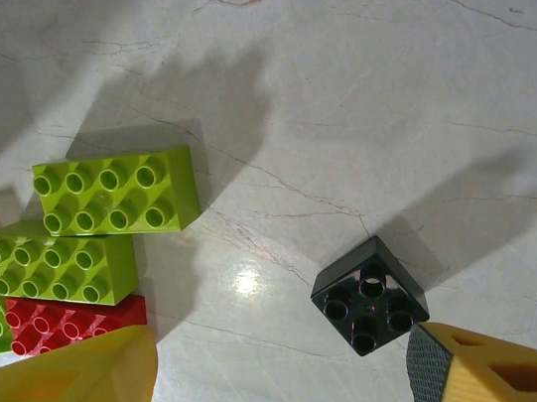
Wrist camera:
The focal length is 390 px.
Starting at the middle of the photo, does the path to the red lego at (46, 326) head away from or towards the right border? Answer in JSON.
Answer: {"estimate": "away from"}
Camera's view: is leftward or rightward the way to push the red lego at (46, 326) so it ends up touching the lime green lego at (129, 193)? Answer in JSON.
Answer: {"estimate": "rightward"}
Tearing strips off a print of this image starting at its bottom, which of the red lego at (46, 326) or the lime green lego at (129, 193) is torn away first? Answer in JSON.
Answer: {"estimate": "the red lego"}
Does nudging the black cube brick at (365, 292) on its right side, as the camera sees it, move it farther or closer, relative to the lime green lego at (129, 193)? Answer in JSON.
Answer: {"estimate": "closer"}
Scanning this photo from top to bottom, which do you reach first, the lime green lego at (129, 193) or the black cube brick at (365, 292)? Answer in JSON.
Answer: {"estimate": "the lime green lego"}
